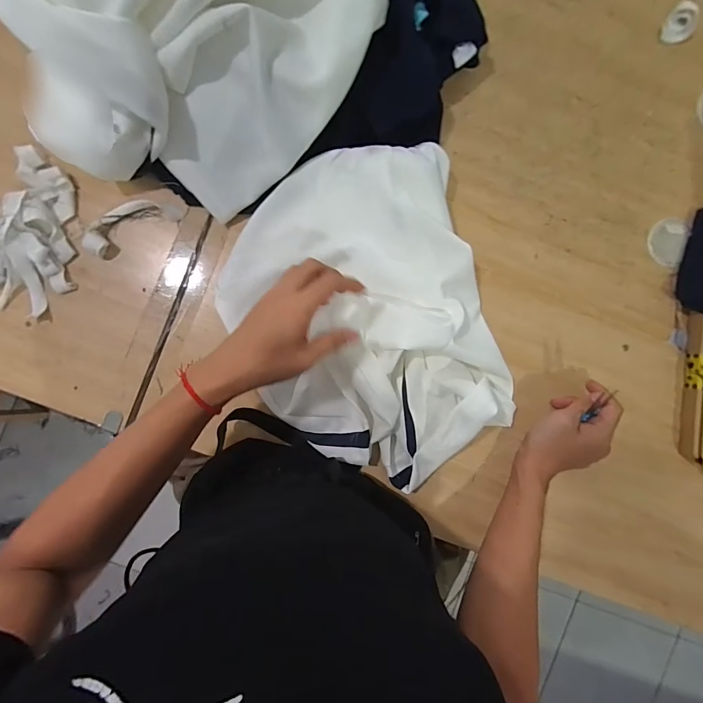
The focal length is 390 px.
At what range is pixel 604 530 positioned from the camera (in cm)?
57.2

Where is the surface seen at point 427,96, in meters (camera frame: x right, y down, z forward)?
(0.093, -0.312, 0.478)

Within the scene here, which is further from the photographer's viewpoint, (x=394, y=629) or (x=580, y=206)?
(x=580, y=206)

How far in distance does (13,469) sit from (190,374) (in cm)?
143.6

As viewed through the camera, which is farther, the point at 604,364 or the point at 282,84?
the point at 604,364

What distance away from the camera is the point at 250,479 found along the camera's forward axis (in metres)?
0.443

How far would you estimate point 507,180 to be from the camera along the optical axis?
0.543 metres

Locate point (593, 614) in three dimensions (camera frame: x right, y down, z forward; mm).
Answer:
(862, 936, 1392)

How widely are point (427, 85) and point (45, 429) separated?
4.974 feet

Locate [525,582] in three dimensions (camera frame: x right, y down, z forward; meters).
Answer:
(0.193, 0.256, 0.433)

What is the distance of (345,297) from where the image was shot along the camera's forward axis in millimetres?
486

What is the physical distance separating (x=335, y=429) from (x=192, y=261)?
291 mm

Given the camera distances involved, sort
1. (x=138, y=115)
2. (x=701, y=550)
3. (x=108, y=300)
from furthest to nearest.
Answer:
(x=701, y=550)
(x=108, y=300)
(x=138, y=115)

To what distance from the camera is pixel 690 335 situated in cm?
54.2

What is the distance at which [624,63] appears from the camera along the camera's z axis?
0.547 metres

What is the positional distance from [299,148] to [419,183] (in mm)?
145

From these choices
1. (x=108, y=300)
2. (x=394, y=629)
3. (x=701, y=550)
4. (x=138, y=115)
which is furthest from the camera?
(x=701, y=550)

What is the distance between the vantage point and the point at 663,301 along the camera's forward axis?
21.80 inches

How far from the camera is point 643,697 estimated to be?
4.726ft

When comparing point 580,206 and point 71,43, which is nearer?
point 71,43

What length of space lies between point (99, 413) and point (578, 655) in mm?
1782

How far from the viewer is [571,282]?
0.544 meters

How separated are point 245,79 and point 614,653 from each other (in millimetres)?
2021
